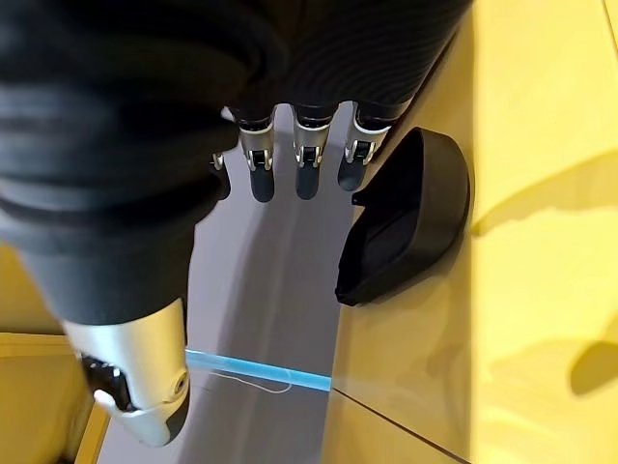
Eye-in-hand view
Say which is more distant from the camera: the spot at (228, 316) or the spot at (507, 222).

The spot at (228, 316)

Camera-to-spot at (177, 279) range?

Around 70 mm

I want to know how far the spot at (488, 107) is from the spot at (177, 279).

Around 307 mm

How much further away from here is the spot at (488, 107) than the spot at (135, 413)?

Around 185 mm

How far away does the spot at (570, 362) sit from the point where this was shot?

Around 149 mm

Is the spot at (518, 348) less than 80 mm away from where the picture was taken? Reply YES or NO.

NO

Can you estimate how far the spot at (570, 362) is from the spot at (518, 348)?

Around 32 mm

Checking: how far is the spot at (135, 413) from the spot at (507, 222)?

Around 241 mm

